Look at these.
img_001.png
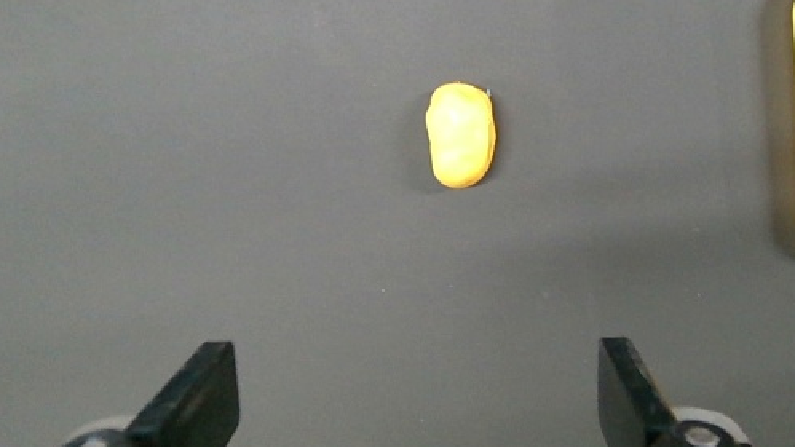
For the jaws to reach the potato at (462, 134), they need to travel 13 mm right, 39 mm up and 376 mm forward.
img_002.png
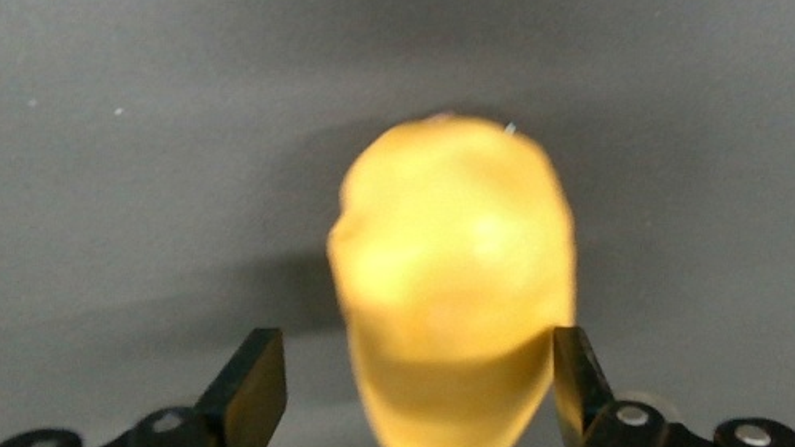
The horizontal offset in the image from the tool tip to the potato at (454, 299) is 9 mm right.
